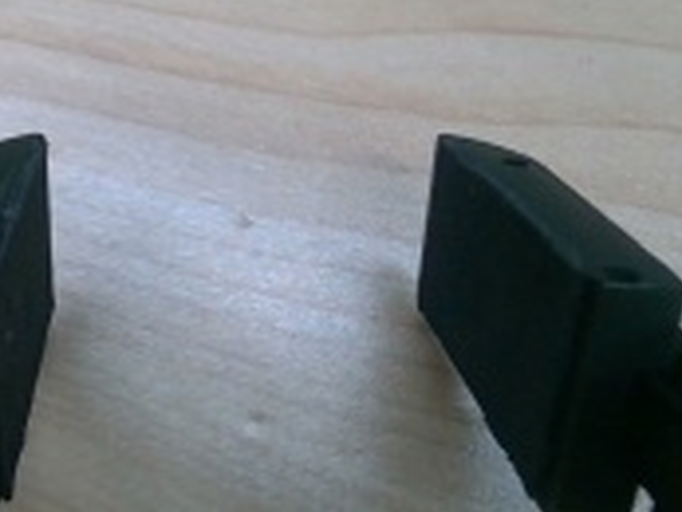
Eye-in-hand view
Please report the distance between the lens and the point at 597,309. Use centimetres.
7.4
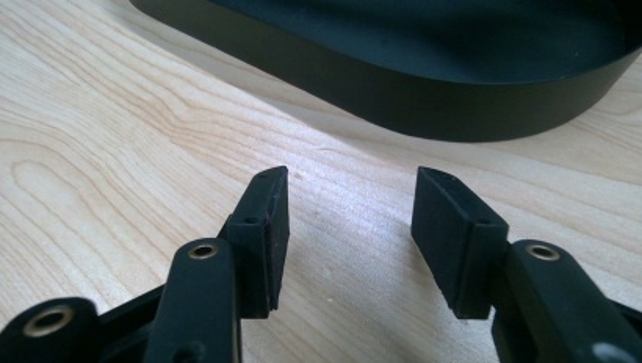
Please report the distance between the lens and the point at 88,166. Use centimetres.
14.0
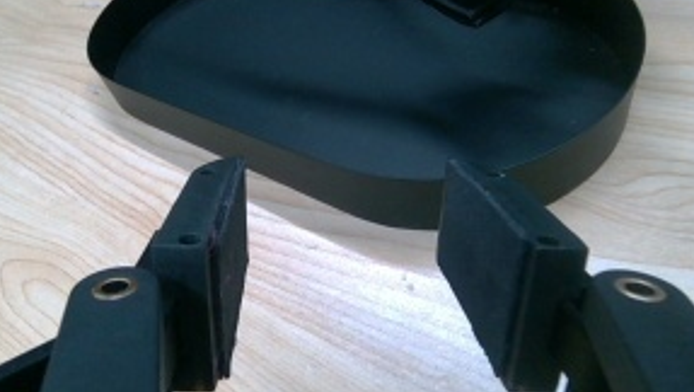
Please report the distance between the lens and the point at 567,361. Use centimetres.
7.6
